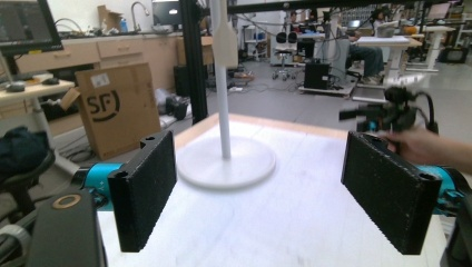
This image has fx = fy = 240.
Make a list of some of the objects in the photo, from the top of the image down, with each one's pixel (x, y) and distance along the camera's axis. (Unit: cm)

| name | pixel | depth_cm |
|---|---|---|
| brown cardboard box | [111, 19] | 299.1 |
| black computer monitor | [27, 27] | 146.9 |
| white desk | [438, 31] | 443.2 |
| white desk | [397, 45] | 254.3 |
| office chair | [286, 46] | 431.6 |
| black computer tower | [316, 75] | 319.3 |
| black computer mouse | [50, 80] | 139.6 |
| black computer tower | [182, 80] | 333.6 |
| black computer mouse | [17, 86] | 126.4 |
| white desk | [32, 92] | 122.4 |
| brown cardboard box | [117, 105] | 181.7 |
| white round base stand | [202, 162] | 50.2 |
| office chair | [17, 185] | 89.7 |
| white desk | [302, 215] | 37.1 |

